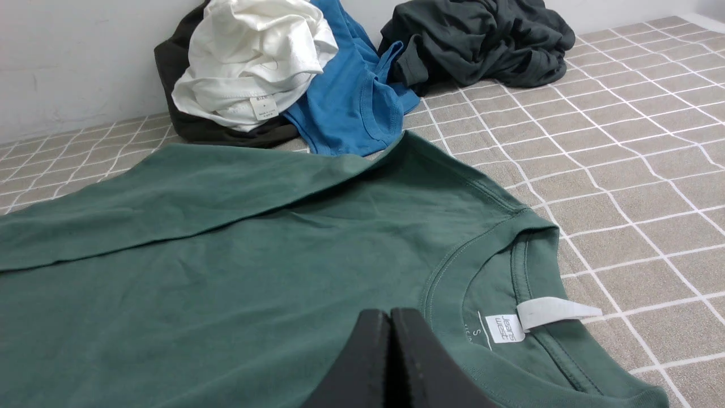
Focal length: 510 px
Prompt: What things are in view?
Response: A green garment lies spread out in front of crumpled white, blue and black cloths on a beige surface with a white line grid, with dark gripper fingers at the bottom edge.

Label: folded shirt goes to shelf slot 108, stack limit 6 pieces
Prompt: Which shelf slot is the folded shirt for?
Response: The folded shirt goes to shelf slot 108.

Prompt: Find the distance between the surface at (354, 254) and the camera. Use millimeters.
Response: 388 mm

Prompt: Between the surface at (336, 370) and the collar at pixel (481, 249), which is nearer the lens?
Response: the surface at (336, 370)

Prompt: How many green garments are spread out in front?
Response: One

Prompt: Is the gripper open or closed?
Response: Closed, or almost closed

